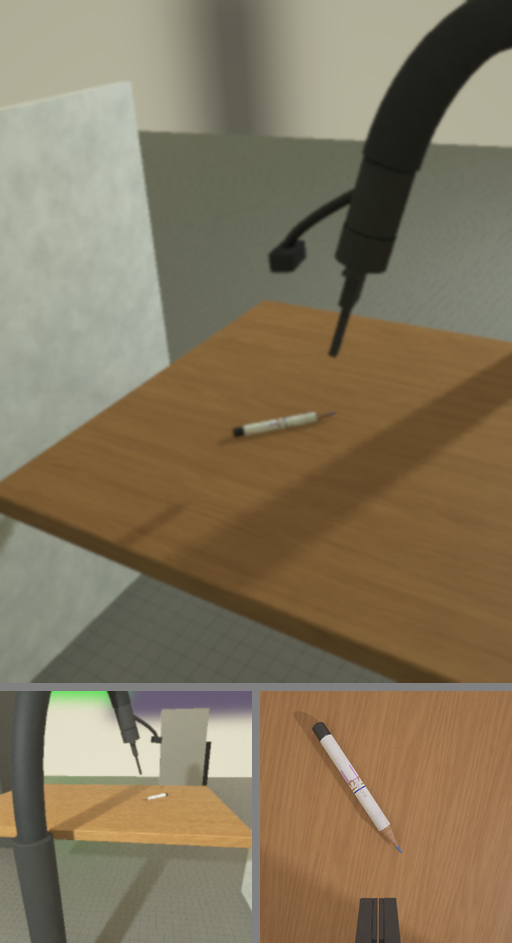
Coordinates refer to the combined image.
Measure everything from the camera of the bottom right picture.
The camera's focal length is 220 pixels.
The marker at x=354, y=782 is how far from the camera?
19.8 centimeters
Camera-to-point at x=479, y=749 range?
20.6 centimeters
Tell me the distance between the camera and the point at x=509, y=931.
21.9 centimeters
Tell me how far into the scene the point at x=271, y=747 sits, measured from the camera.
20.8 centimeters
What's the range from the camera to the point at x=460, y=740?
20.6 centimeters
